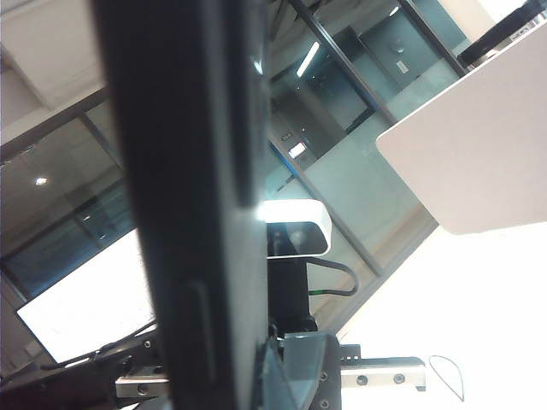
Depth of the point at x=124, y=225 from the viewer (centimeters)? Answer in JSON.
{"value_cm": 307.5}
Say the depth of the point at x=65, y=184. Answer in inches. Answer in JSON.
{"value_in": 117.2}
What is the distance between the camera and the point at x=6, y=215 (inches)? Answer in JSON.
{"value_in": 112.8}
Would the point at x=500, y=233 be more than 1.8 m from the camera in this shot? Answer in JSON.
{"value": false}
